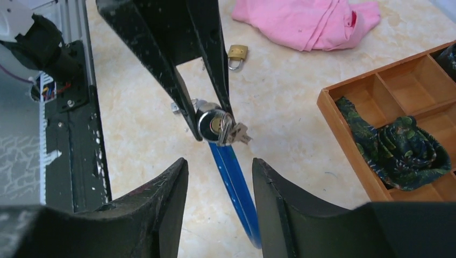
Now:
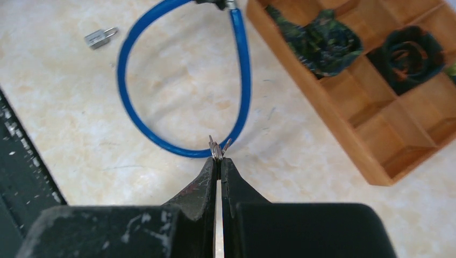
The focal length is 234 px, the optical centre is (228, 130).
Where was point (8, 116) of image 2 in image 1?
[100, 157]
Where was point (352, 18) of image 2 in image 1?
[440, 122]
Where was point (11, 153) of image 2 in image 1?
[93, 188]
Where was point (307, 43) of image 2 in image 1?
[379, 146]
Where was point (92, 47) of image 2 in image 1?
[174, 112]
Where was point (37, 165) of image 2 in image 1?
[106, 204]
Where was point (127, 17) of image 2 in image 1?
[208, 91]
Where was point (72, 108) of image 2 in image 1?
[146, 161]
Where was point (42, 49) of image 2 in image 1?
[138, 107]
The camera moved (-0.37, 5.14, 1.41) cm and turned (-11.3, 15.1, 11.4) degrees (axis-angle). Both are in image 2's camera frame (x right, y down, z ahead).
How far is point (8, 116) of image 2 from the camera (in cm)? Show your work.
In image 1: (100, 157)
Lens distortion: small
With the camera's turn undone = (100, 157) rotated by (11.3, -15.1, -11.4) degrees = (13, 148)
Shift in y = 148 − 116 = 32 px
Pixels from centre = 148 − 130 = 18 px
Depth = (focal length × move down − pixels from centre × move ahead) / shift = (234 × 5.14 − 18 × 1.41) / 32 = (1202.76 − 25.38) / 32 = 1177.38 / 32 = 36.8 cm
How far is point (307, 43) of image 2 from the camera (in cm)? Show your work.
In image 1: (379, 146)
Lens distortion: small
With the camera's turn undone = (379, 146) rotated by (11.3, -15.1, -11.4) degrees = (301, 79)
Shift in y = 79 − 43 = 36 px
Pixels from centre = 79 − 130 = -51 px
Depth = (focal length × move down − pixels from centre × move ahead) / shift = (234 × 5.14 − (-51) × 1.41) / 36 = (1202.76 − (-71.91)) / 36 = 1274.67 / 36 = 35.4 cm
